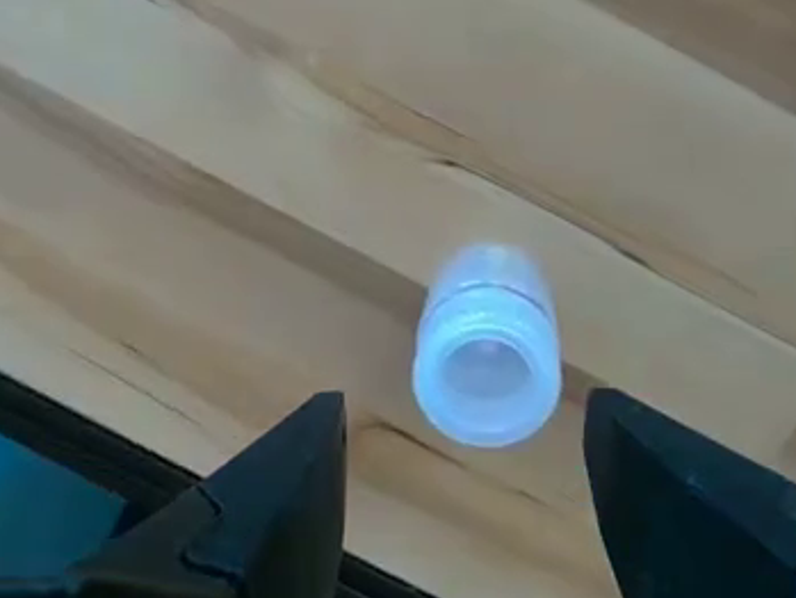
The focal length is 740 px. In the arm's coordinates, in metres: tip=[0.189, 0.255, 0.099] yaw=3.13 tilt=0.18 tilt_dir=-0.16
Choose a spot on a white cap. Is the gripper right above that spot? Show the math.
White cap: at (486, 361)
Going straight down, the gripper lands at: (503, 281)
Offset right in the picture ≈ -0.002 m
Offset up in the picture ≈ -0.014 m
Picture right, in the arm's axes = (cos(yaw), sin(yaw)) = (cos(3.13), sin(3.13)) = (-1.000, 0.012)
Picture up, in the arm's axes = (-sin(yaw), cos(yaw)) = (-0.012, -1.000)
Move = offset right * picture right + offset up * picture up = -0.002 * (-1.000, 0.012) + (-0.014) * (-0.012, -1.000) = (0.002, 0.014) m
New position = tip + move = (0.189, 0.255) + (0.002, 0.014) = (0.191, 0.269) m
Distance to move = sqrt(0.002^2 + 0.014^2) = 0.014 m
Lined up (within 0.02 m)? 0.014 < 0.02, so yes
